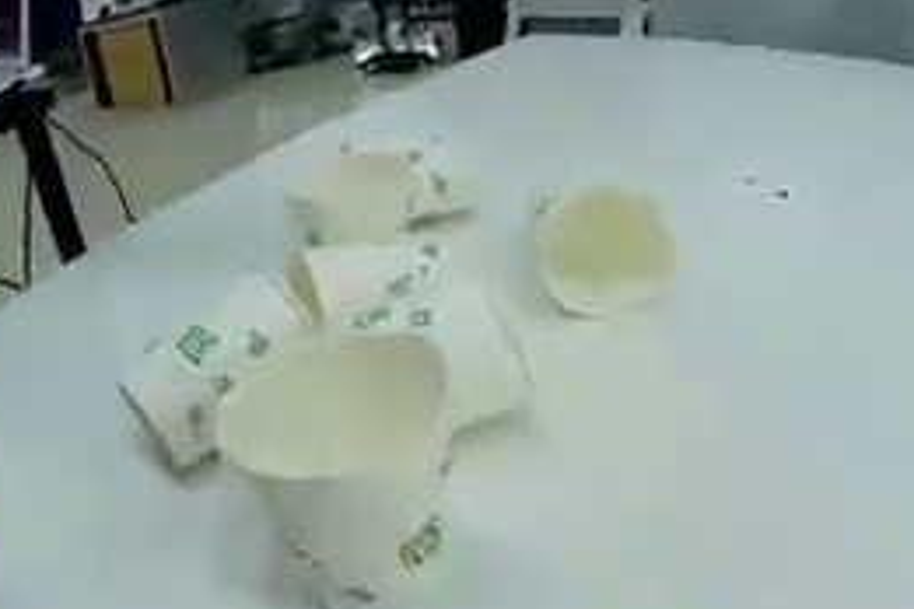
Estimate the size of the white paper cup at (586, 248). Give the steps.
True size: about 7.6 cm
Opposite edges: (534, 248), (674, 248)
Apparent size = 674 - 534 = 140 px
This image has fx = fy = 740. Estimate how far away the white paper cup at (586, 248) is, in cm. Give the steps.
Distance = focal length * true size / apparent size = 740 * 7.6 / 140 = 40.2 cm
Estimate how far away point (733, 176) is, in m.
0.556
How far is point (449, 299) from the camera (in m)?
0.303
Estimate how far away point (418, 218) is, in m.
0.523
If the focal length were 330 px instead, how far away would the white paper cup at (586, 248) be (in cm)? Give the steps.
Distance = focal length * true size / apparent size = 330 * 7.6 / 140 = 17.9 cm
